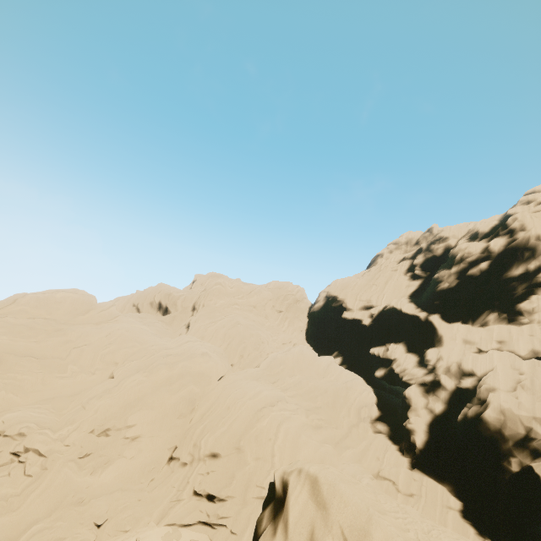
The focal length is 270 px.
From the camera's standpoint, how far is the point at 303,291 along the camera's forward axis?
56625 millimetres

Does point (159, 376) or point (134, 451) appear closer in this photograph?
point (134, 451)

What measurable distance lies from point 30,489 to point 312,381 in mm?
24987

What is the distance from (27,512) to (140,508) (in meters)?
6.58

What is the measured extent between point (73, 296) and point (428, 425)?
38.7 metres

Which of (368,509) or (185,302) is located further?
(185,302)

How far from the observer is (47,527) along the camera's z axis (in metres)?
16.0

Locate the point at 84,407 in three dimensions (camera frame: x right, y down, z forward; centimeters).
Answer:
(-1451, 1063, 2106)

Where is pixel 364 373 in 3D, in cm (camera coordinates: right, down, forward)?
(1300, 1417, 3731)

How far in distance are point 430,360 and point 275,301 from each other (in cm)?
2822

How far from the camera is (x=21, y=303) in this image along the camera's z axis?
27078 mm

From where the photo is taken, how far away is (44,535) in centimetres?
1566

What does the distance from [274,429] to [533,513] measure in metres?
20.0

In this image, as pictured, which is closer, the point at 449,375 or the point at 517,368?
the point at 517,368

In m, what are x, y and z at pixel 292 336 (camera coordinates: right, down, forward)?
(3.66, 11.28, 45.97)

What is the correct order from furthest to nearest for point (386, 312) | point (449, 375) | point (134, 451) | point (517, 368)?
point (386, 312) > point (449, 375) > point (517, 368) > point (134, 451)

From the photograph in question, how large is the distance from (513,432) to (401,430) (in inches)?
376

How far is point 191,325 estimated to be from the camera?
38500mm

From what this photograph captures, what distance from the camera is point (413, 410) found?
87.4ft

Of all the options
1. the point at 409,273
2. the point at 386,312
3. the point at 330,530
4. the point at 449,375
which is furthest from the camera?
the point at 409,273

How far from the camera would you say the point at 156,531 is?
1861cm

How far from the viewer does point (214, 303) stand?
43938 mm

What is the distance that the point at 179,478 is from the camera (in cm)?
2111
